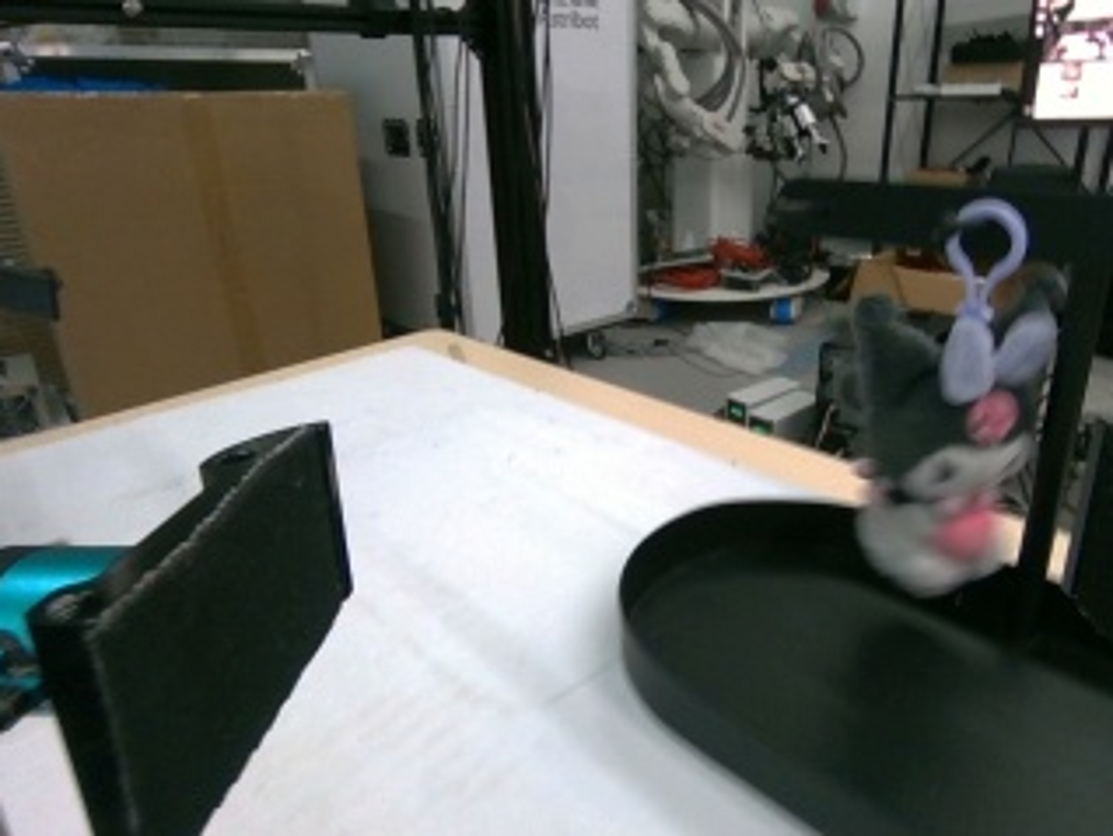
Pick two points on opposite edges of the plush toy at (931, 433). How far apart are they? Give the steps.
True size ≈ 15.2 cm
Edge pixels: (899, 583), (982, 200)
Size in the image = √((982 - 899)² + (583 - 200)²) = 392 px
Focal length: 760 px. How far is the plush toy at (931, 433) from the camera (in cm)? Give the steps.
Depth = focal length × true size / size in the image = 760 × 15.2 / 392 = 29.5 cm
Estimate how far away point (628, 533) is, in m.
0.424
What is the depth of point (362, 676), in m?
0.325
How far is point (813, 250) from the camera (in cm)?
335.9
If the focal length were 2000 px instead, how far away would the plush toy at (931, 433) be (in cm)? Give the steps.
Depth = focal length × true size / size in the image = 2000 × 15.2 / 392 = 77.6 cm
